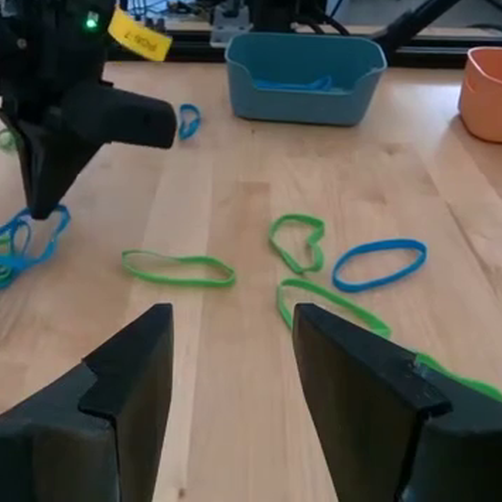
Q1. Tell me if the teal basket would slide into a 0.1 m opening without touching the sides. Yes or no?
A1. No.

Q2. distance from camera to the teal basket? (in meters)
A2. 0.520

